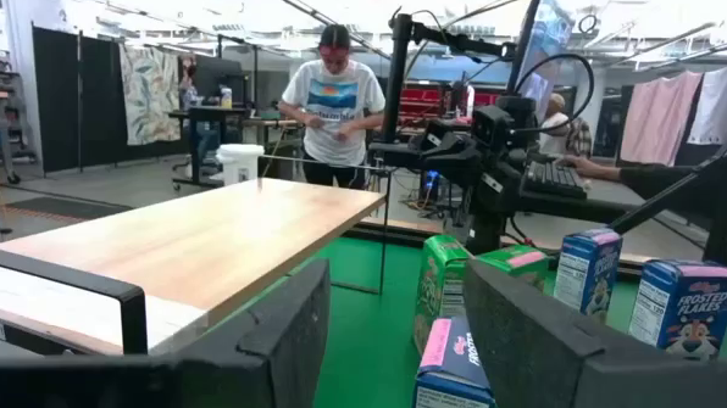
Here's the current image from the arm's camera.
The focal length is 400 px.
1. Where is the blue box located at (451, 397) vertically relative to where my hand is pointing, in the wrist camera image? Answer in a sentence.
Measured in the wrist cam image, the blue box located at (451, 397)'s vertical distance from the end effector's aim line is 12.6cm down.
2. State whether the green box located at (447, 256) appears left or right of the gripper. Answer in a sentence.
Compared with the jaws, the green box located at (447, 256) is off to the right.
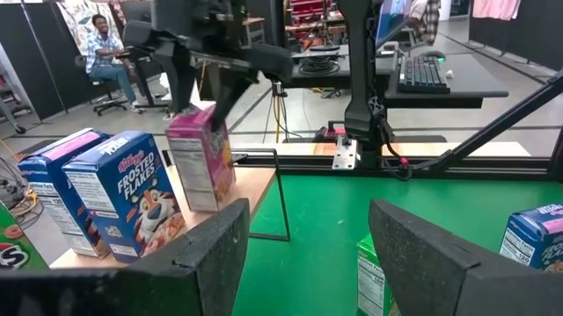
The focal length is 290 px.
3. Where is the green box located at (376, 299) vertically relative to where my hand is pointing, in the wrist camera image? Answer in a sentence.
Measured in the wrist cam image, the green box located at (376, 299)'s vertical distance from the end effector's aim line is 21.4cm down.
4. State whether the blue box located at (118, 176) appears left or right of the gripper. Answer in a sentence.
Compared with the jaws, the blue box located at (118, 176) is off to the left.
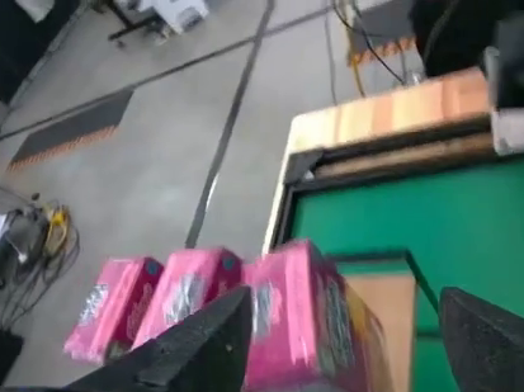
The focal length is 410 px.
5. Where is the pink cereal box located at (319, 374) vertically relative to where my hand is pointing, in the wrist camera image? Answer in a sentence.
Measured in the wrist cam image, the pink cereal box located at (319, 374)'s vertical distance from the end effector's aim line is 6.5cm down.
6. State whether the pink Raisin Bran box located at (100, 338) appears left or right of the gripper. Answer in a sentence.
Compared with the jaws, the pink Raisin Bran box located at (100, 338) is off to the left.
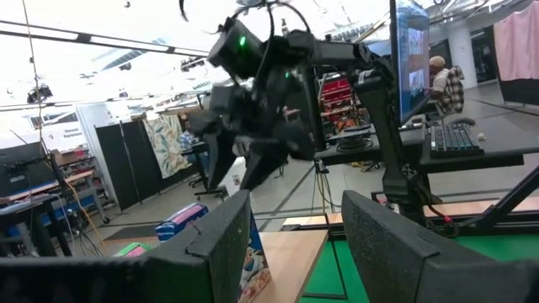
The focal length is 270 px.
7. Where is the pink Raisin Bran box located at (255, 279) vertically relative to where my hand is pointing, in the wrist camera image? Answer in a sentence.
Measured in the wrist cam image, the pink Raisin Bran box located at (255, 279)'s vertical distance from the end effector's aim line is 24.6cm down.
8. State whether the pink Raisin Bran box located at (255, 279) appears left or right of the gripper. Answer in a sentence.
Compared with the jaws, the pink Raisin Bran box located at (255, 279) is off to the left.
